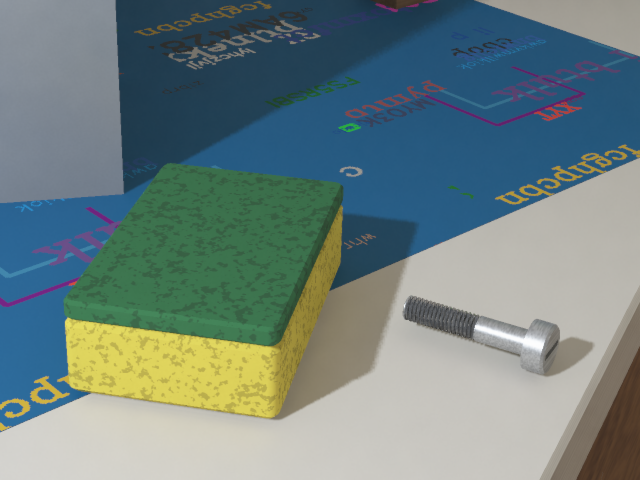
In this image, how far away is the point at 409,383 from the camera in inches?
15.30

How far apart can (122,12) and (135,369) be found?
13.23 inches

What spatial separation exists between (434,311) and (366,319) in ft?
0.081

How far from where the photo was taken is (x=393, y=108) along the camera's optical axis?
0.569 meters

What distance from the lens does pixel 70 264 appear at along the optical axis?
444mm

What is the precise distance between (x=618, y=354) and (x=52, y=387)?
0.564ft

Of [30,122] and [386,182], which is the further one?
[386,182]

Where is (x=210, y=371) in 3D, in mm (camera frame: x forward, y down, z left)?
(365, 35, 29)

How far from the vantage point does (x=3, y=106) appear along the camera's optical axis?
465 mm

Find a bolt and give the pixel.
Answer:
(490, 332)

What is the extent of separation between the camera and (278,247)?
395mm

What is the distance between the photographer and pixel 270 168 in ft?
1.685

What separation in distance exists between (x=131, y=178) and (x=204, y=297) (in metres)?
0.144

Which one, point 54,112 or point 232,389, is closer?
point 232,389

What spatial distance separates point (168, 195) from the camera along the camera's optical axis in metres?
0.423

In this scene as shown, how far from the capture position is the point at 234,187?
429 mm

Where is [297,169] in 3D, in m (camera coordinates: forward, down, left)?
(0.513, -0.027, 0.009)

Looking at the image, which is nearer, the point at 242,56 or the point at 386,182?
the point at 386,182
